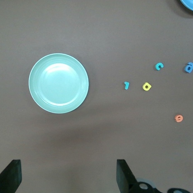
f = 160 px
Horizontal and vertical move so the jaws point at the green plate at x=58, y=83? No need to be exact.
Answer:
left by 6 cm / up by 9 cm
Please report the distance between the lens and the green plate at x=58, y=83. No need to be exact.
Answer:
roughly 55 cm
